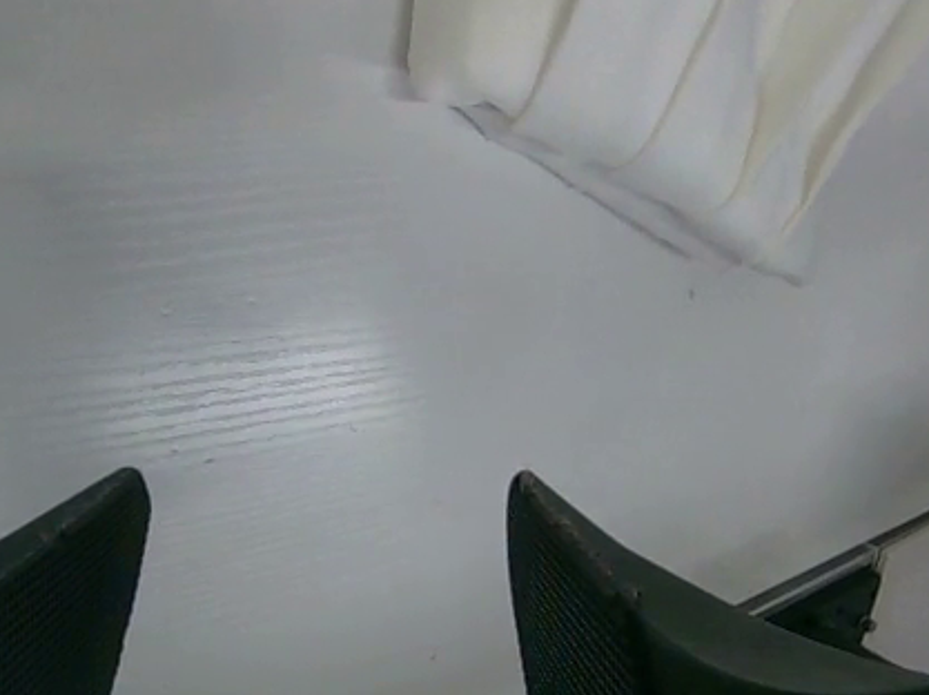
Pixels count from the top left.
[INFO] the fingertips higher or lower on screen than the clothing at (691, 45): lower
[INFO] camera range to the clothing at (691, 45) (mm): 279
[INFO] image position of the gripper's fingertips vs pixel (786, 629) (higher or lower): higher
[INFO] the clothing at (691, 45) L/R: right
